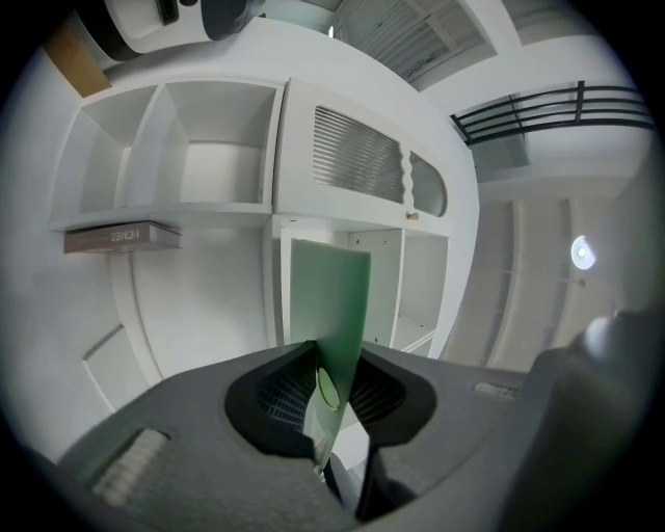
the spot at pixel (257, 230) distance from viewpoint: 0.44 m
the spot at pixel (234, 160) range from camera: 0.39 m
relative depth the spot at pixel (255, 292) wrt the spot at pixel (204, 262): 0.08 m
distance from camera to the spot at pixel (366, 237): 0.51 m
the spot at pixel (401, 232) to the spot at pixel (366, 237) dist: 0.14 m
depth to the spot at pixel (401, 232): 0.39 m
